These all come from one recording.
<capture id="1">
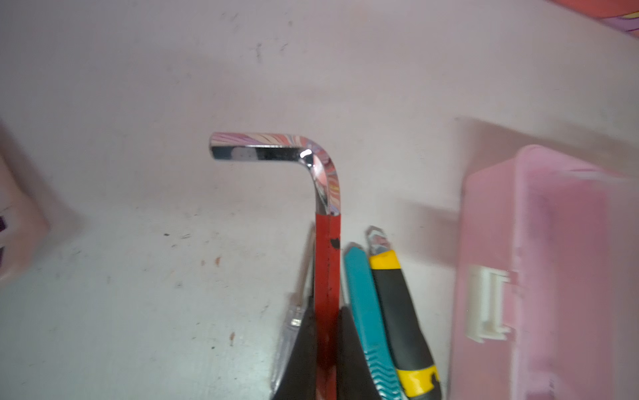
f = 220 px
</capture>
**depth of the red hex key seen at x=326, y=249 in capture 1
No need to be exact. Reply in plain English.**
Approximately 3 inches.

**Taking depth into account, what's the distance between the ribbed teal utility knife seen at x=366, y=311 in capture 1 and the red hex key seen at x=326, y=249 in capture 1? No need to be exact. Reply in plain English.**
I get 6 inches.

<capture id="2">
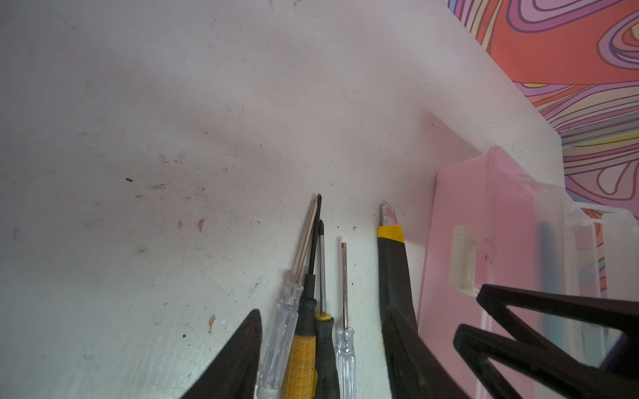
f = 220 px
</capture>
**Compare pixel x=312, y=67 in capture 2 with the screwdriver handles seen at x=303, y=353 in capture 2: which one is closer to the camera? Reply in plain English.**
The screwdriver handles seen at x=303, y=353 in capture 2 is the nearer one.

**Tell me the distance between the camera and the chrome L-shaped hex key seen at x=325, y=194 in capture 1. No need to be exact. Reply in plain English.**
Its depth is about 3 inches.

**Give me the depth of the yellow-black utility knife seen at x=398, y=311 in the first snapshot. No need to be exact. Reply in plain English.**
Around 9 inches.

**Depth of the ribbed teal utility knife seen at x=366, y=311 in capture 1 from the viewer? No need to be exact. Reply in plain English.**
It's 8 inches away.

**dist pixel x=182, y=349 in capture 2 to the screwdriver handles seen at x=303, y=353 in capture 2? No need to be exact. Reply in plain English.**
About 3 inches.

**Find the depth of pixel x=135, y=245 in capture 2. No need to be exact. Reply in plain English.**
5 inches or so.

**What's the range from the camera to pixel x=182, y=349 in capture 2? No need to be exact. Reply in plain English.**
Roughly 6 inches.

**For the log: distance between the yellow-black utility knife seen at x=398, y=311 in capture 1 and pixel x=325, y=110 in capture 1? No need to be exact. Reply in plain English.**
Just about 8 inches.

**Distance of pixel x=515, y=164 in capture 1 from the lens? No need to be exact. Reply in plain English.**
8 inches.

